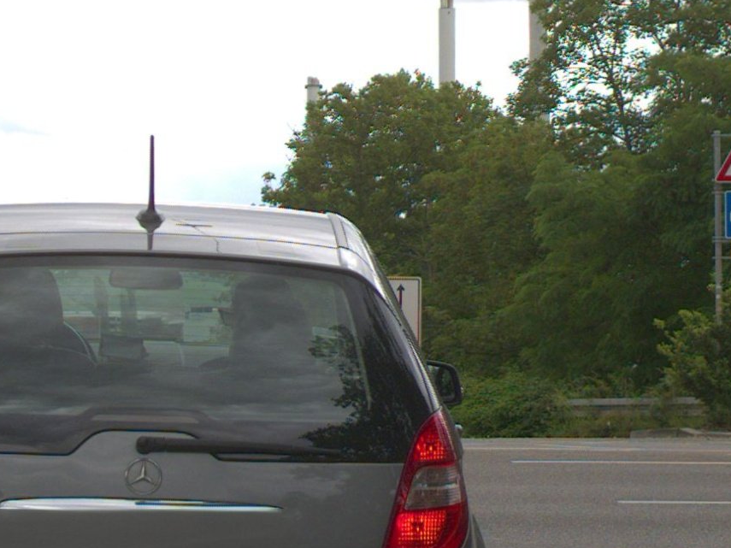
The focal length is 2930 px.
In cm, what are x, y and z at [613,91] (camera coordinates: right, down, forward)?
(563, -411, 6680)

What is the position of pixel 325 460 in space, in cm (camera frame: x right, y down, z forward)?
(-9, 42, 669)

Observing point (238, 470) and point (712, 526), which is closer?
point (238, 470)

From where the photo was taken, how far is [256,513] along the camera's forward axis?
6552 millimetres

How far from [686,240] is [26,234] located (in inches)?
1874

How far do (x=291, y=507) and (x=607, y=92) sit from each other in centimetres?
6101

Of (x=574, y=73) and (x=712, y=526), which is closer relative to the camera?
(x=712, y=526)

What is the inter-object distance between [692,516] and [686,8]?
49267 millimetres

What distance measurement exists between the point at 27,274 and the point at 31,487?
19.5 inches

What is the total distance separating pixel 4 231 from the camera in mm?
6912

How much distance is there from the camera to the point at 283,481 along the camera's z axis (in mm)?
6612

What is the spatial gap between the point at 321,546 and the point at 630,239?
46998mm

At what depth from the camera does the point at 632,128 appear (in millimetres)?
65322

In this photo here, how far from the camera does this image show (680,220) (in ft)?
175

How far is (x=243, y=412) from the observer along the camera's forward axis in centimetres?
693

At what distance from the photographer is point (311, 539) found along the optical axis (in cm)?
659

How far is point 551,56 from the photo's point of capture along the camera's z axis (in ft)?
223

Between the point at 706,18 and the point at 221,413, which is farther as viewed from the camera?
the point at 706,18

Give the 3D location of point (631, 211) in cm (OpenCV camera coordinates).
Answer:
(480, -112, 5323)

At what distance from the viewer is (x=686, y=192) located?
51.8 m

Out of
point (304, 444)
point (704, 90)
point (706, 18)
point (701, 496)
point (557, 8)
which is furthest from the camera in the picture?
point (557, 8)

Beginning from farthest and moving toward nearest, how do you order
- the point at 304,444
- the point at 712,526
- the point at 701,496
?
1. the point at 701,496
2. the point at 712,526
3. the point at 304,444

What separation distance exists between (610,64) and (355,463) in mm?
61341
